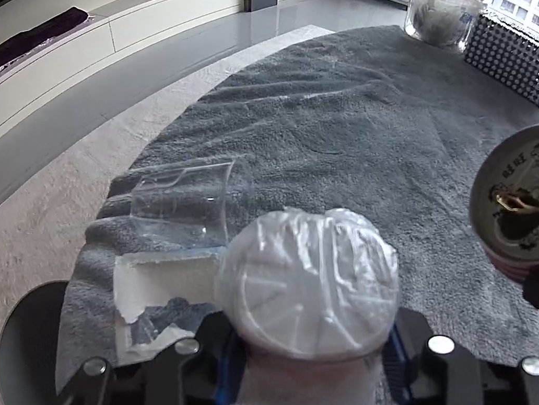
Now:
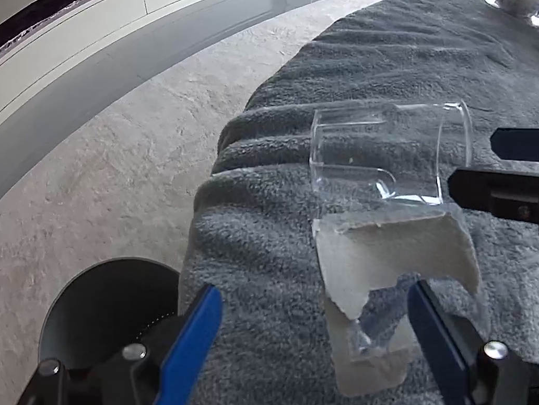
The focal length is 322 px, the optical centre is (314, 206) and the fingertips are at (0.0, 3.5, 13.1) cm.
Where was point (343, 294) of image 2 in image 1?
[125, 306]
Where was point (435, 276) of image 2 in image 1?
[197, 300]
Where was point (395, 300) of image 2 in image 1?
[165, 314]
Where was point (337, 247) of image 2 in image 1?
[127, 276]
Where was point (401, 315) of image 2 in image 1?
[166, 326]
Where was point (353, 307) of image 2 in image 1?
[131, 315]
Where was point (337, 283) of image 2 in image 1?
[123, 299]
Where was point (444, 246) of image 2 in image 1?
[206, 279]
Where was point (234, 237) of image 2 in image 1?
[93, 266]
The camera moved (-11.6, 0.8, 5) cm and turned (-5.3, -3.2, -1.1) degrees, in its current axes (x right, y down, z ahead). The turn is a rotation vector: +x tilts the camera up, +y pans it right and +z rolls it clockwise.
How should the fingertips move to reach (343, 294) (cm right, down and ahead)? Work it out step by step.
Match in image 1: (125, 306)
Lens distortion: too large to triangulate
Depth ~ 12.3 cm
Right of the camera = (x - centre x) * depth / focal length = (343 - 314) * 12.3 / 322 = 1.1 cm
Down from the camera = (y - centre y) * depth / focal length = (294 - 206) * 12.3 / 322 = 3.4 cm
Offset = (right, down, depth) - fingertips = (1.1, 3.4, 12.3) - (0.0, 3.5, 13.1) = (1.1, -0.1, -0.8) cm
Between the fingers? yes
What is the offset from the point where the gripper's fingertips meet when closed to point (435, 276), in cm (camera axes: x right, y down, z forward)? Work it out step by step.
Match in image 1: (197, 300)
Lens distortion: too large to triangulate
Depth ~ 13.6 cm
Right of the camera ~ 5.5 cm
Down from the camera ~ 3.2 cm
Offset = (right, down, depth) - fingertips = (5.5, 3.2, 13.6) - (0.0, 3.5, 13.1) = (5.5, -0.3, 0.5) cm
Between the fingers? no
